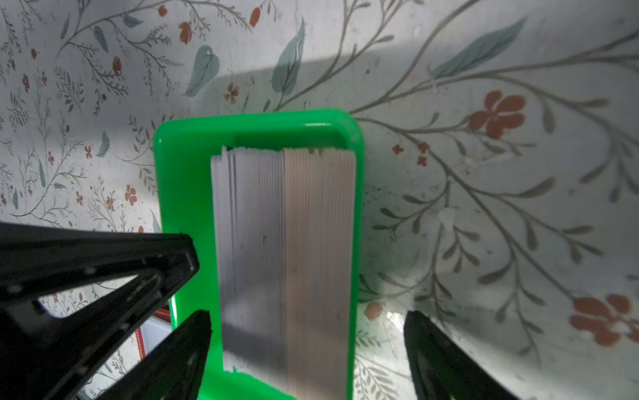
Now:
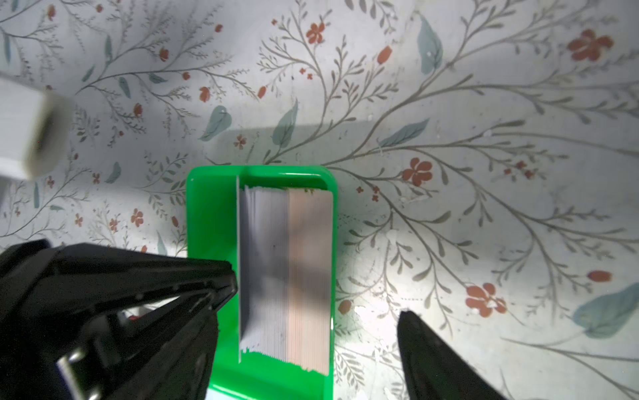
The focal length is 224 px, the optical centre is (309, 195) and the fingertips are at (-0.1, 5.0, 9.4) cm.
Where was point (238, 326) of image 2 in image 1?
[221, 337]
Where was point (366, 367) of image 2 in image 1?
[402, 389]
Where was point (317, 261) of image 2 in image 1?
[329, 252]
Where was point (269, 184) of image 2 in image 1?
[259, 143]
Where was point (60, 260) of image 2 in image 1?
out of view
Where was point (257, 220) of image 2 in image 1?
[239, 196]
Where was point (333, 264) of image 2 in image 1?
[355, 256]
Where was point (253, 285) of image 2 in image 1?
[239, 286]
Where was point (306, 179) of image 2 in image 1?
[315, 134]
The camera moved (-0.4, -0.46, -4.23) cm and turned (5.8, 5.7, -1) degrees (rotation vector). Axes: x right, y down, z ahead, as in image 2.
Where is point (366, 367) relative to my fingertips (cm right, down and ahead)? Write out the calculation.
Same point in image 1: (402, 389)
Lens distortion: small
Without the rotation = (402, 389) rotated by (-5.8, -5.7, 1) degrees = (381, 426)
Shift in y = 426 - 367 = 59 px
Pixels from centre = 426 - 195 = 231 px
Depth = (focal length * move down - pixels from centre * move ahead) / shift = (224 * (-0.46) - 231 * (-4.23)) / 59 = (-103.04 - (-977.13)) / 59 = 874.09 / 59 = 14.8 cm
Right of the camera ~ 3.8 cm
Down from the camera ~ 10.7 cm
From the fingertips = (right, down, depth) - fingertips = (3.8, 10.7, 14.8) - (-0.1, 5.0, 9.4) = (3.9, 5.7, 5.4) cm
Would closing now pinch that exact spot? no
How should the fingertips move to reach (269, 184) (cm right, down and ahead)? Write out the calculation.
Same point in image 1: (259, 143)
Lens distortion: small
Without the rotation = (259, 143) rotated by (-5.8, -5.7, 1) degrees = (237, 164)
Shift in x = 237 - 269 = -32 px
Pixels from centre = 237 - 309 = -72 px
Depth = (focal length * move right - pixels from centre * move ahead) / shift = (224 * (-0.4) - (-72) * (-4.23)) / (-32) = (-89.6 - 304.56) / (-32) = -394.16 / (-32) = 12.3 cm
Right of the camera = (x - centre x) * depth / focal length = (269 - 309) * 12.3 / 224 = -2.2 cm
Down from the camera = (y - centre y) * depth / focal length = (184 - 195) * 12.3 / 224 = -0.6 cm
From the fingertips = (right, down, depth) - fingertips = (-2.2, -0.6, 12.3) - (-0.1, 5.0, 9.4) = (-2.1, -5.6, 2.9) cm
Would closing now pinch that exact spot? no
